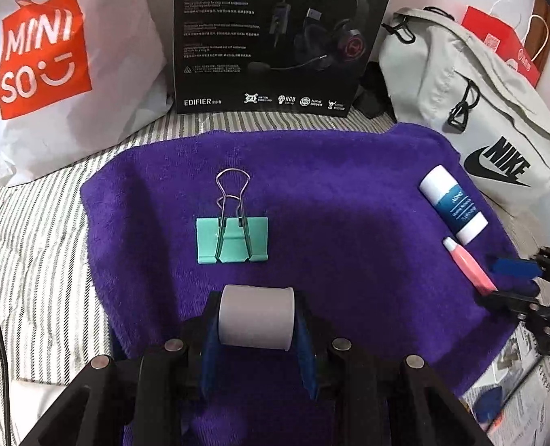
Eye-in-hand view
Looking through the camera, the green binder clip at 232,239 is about 14cm away.
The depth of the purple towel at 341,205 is 19cm.
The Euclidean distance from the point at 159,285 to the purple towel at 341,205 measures 14cm.
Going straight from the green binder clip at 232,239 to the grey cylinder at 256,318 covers 6cm.
